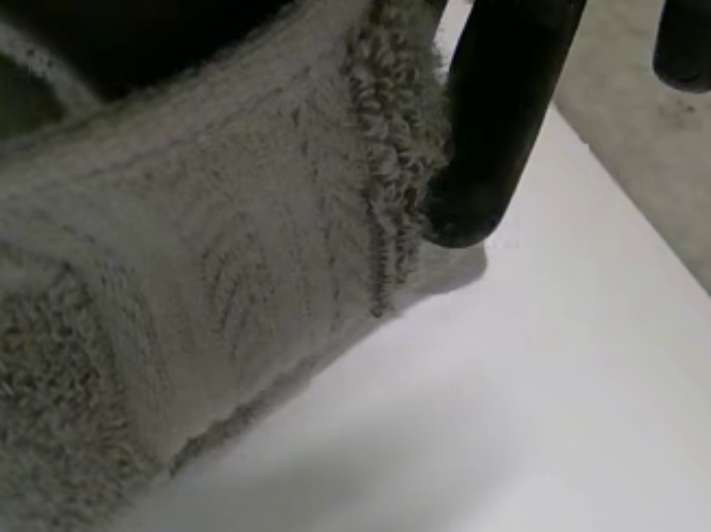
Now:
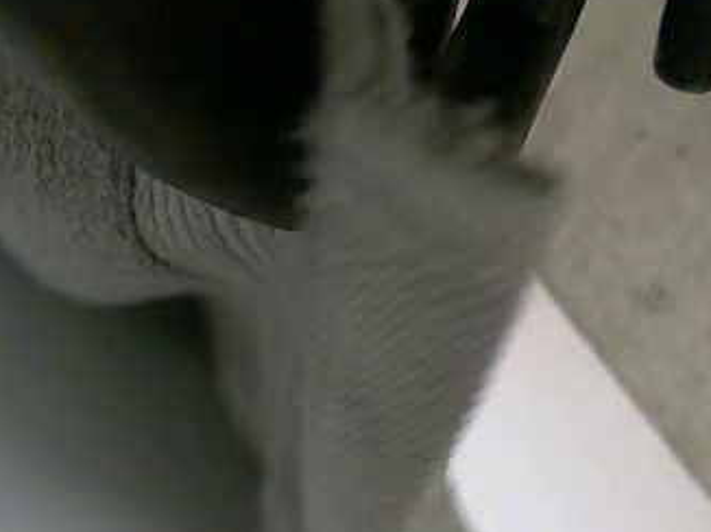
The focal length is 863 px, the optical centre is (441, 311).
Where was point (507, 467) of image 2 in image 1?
[538, 289]
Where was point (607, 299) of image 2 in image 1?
[625, 117]
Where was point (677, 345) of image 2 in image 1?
[701, 164]
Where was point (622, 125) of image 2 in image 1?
out of view
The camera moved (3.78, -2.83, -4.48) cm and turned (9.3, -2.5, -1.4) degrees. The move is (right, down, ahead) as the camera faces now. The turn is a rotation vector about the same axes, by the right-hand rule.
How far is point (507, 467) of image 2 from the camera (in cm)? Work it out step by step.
In image 1: (538, 289)
Lens distortion: small
Corrected for the turn = (538, 289) rotated by (-9.3, 2.5, 1.4) degrees = (576, 433)
Parallax in x = 576 − 507 = 69 px
Pixels from centre = 576 − 441 = 135 px
Depth = (focal length × move right − pixels from centre × move ahead) ÷ parallax = (863 × 3.78 − 135 × (-4.48)) ÷ 69 = (3262.14 − (-604.8)) ÷ 69 = 3866.94 ÷ 69 = 56.0 cm
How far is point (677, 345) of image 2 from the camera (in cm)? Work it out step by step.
In image 1: (701, 164)
Lens distortion: small
Corrected for the turn = (701, 164) rotated by (-9.3, 2.5, 1.4) degrees = (741, 311)
Parallax in x = 741 − 677 = 64 px
Pixels from centre = 741 − 441 = 300 px
Depth = (focal length × move right − pixels from centre × move ahead) ÷ parallax = (863 × 3.78 − 300 × (-4.48)) ÷ 64 = (3262.14 − (-1344)) ÷ 64 = 4606.14 ÷ 64 = 72.0 cm
